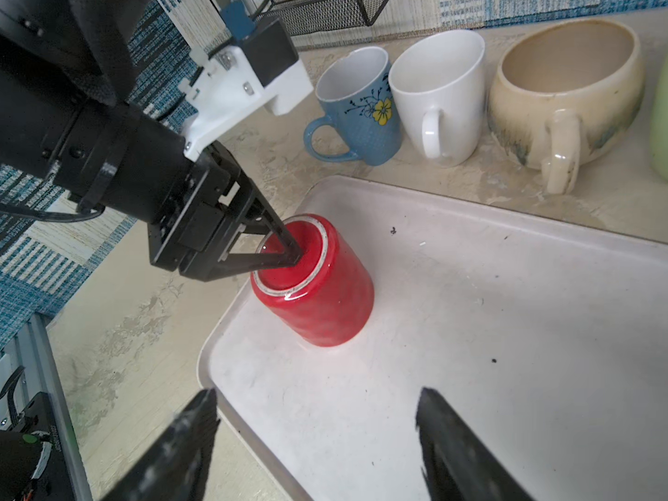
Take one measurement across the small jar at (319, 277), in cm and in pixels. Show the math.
Real size ~ 7.6 cm
Opposite edges: (283, 320), (348, 245)
Size in pixels = sqrt((348 - 283)**2 + (320 - 245)**2) = 99 px
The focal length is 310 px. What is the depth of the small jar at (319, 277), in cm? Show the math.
Distance from the camera = focal length * real size / size in pixels = 310 * 7.6 / 99 = 23.8 cm
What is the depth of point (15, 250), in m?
0.563
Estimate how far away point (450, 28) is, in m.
0.499
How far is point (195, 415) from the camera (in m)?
0.083
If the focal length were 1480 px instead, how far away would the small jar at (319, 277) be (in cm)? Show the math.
Distance from the camera = focal length * real size / size in pixels = 1480 * 7.6 / 99 = 113.6 cm
